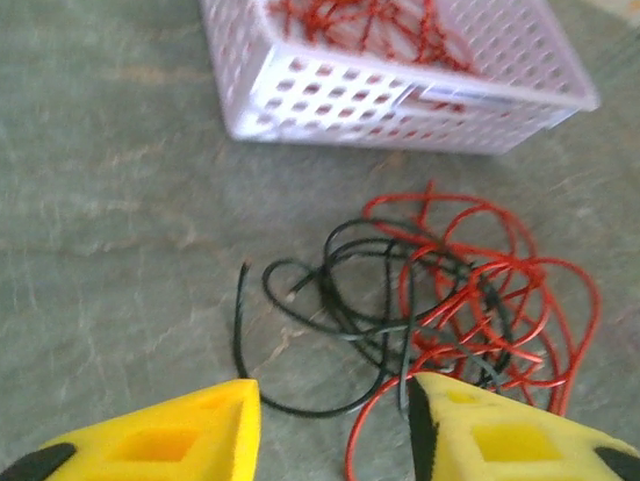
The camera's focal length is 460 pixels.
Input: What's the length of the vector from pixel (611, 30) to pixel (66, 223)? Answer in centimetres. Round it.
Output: Around 75 centimetres.
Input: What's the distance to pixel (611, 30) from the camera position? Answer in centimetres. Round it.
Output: Its depth is about 64 centimetres.
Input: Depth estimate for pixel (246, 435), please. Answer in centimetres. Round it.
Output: 9 centimetres, roughly.
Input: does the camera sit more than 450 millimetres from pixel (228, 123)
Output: No
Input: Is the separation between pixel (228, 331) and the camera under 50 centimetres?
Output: Yes
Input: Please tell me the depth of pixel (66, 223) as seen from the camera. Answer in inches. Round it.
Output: 8 inches.
